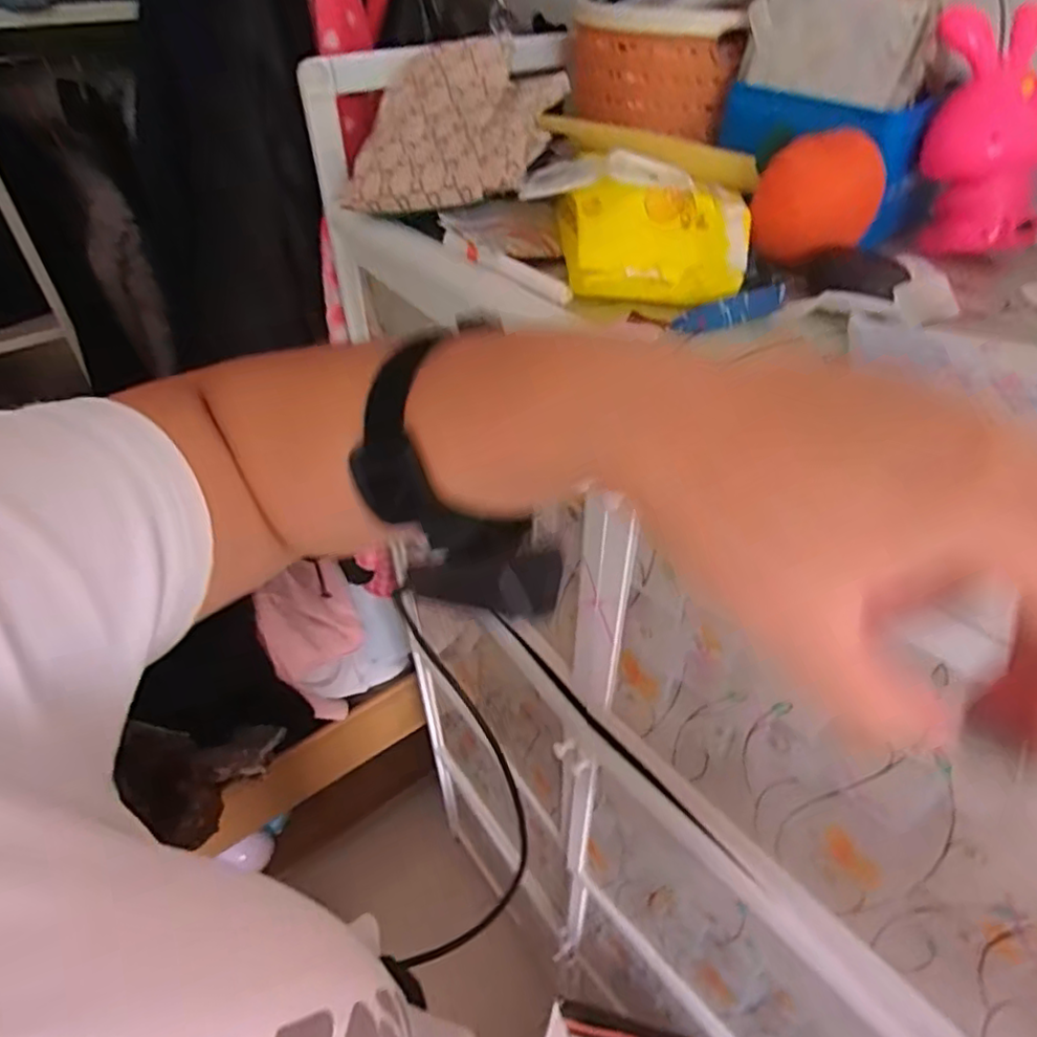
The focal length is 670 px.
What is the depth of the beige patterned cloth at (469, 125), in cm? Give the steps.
Edge pixels: (344, 205), (555, 39)
Physical span ≈ 19.3 cm
Span in the image = sqrt((555 - 344)^2 + (205 - 39)^2) = 268 px
Depth = focal length * physical span / span in the image = 670 * 19.3 / 268 = 48.2 cm
